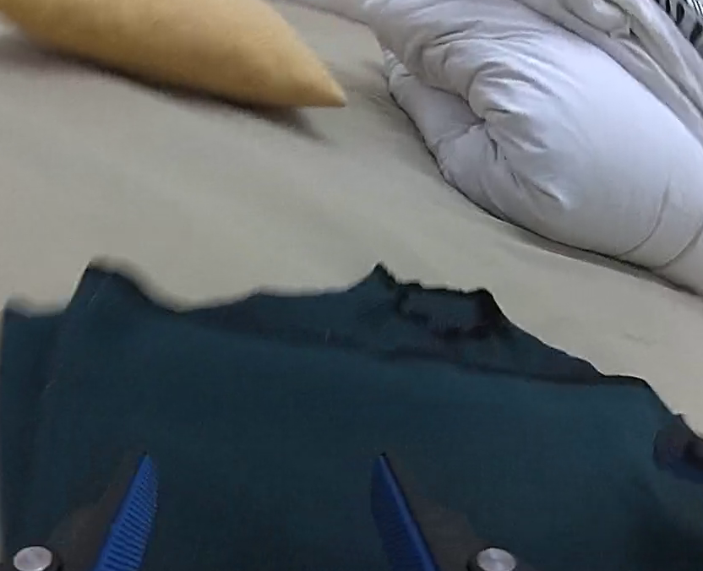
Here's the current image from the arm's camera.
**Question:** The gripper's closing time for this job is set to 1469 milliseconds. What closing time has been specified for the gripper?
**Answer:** The specified closing time is 1469 milliseconds.

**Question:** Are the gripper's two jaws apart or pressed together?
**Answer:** The two jaws are apart.

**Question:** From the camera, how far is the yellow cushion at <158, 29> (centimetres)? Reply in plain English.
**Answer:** The camera's distance to the yellow cushion at <158, 29> comes out to 45.4 cm.

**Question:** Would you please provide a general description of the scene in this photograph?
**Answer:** A dark teal piece of fabric lies across a pale beige surface resembling a bed, with two blue-tipped gripper jaws above it in the foreground. A yellow cushion rests at the upper left, and puffy white bedding is heaped at the upper right. A small area of black-and-white patterned material is visible in the top right corner.

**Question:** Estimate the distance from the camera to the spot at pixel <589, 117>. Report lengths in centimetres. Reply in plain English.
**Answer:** Relative to the camera, the spot at pixel <589, 117> sits at a depth of 51.1 cm.

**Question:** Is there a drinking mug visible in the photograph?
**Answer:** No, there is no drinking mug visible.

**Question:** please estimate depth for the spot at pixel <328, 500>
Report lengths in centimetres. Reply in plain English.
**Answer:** Measured from the camera, the spot at pixel <328, 500> is 20.1 cm away.

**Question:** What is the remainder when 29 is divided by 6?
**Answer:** Five

